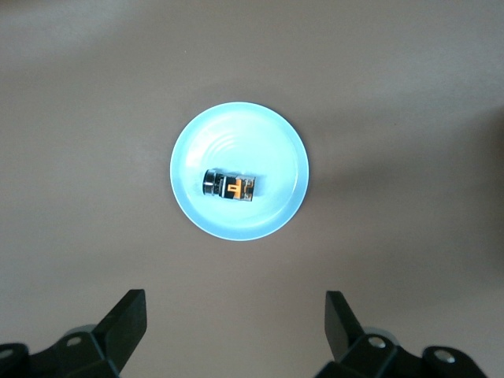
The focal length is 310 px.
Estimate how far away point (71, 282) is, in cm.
46.3
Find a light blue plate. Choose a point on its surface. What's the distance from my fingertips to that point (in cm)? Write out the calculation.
Where the fingertips would meet: pixel (235, 307), depth ≈ 16.4 cm
Light blue plate: pixel (242, 138), depth ≈ 40.8 cm
Forward = object depth − fingertip depth = 40.8 − 16.4 = 24.4 cm
Right of the fingertips ≈ -0.6 cm
Down from the fingertips ≈ -13.5 cm
Total distance = √(forward² + right² + down²) = √(24.4² + (-0.6)² + (-13.5)²) = 27.9 cm
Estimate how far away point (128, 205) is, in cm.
43.8
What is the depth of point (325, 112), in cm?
40.6
